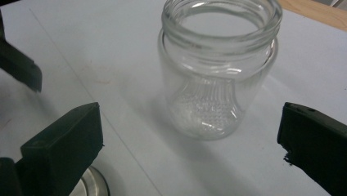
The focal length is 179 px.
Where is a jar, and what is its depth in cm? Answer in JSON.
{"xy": [219, 69], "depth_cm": 20.4}
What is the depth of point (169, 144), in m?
0.156
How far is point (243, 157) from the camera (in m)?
0.145
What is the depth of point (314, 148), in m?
0.070
